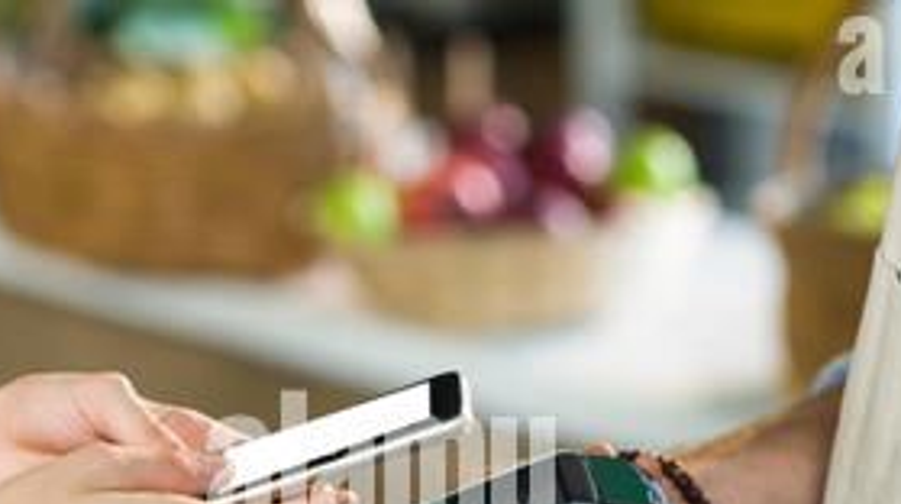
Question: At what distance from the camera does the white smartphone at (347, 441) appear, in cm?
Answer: The depth is 116.6 centimetres.

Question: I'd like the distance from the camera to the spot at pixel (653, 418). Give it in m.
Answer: The camera is 1.944 metres from the spot at pixel (653, 418).

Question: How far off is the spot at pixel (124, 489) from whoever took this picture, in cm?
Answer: Its depth is about 117.3 centimetres.

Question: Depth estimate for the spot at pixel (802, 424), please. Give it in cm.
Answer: Looks like 140.7 centimetres.

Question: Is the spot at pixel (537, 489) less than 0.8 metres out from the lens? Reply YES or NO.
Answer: NO

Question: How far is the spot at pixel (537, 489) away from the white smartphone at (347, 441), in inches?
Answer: The distance is about 4.4 inches.

